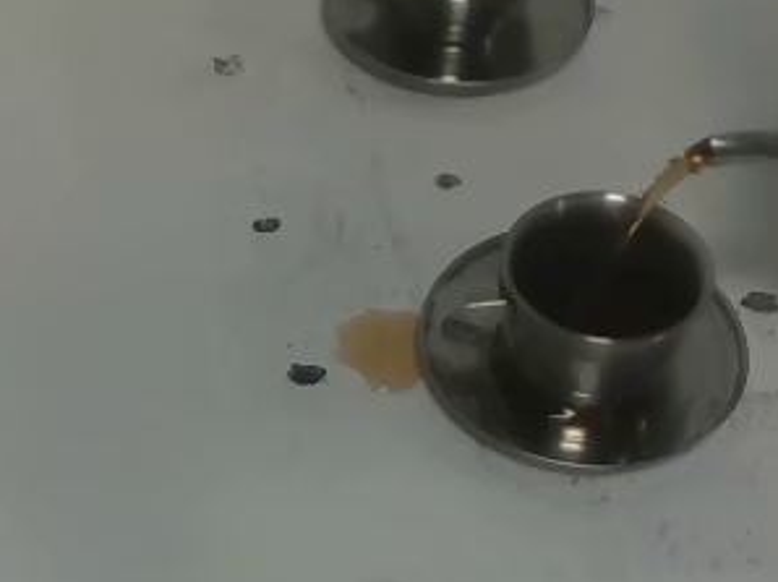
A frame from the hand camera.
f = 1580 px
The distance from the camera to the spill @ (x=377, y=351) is 18.1 in.
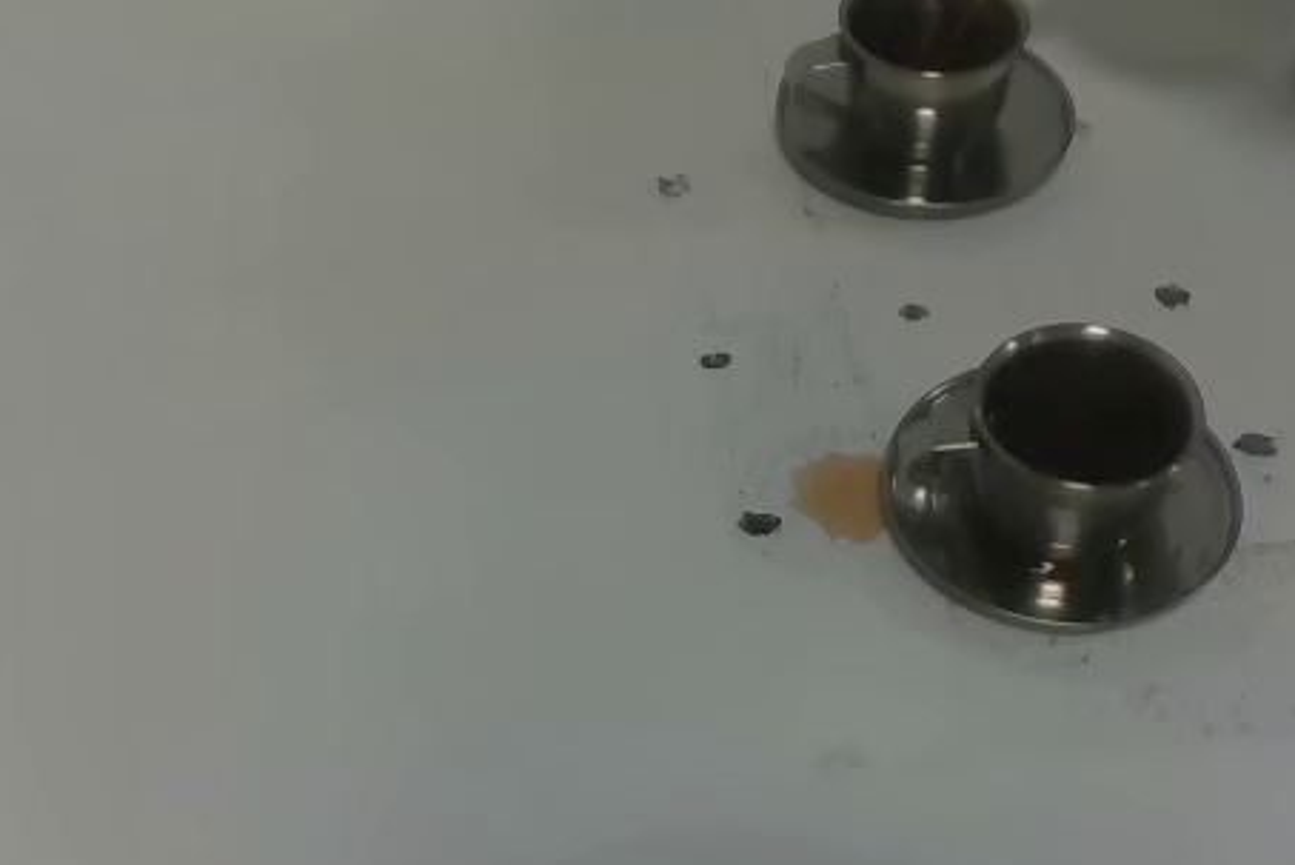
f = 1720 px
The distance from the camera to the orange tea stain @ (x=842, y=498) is 18.1 in.
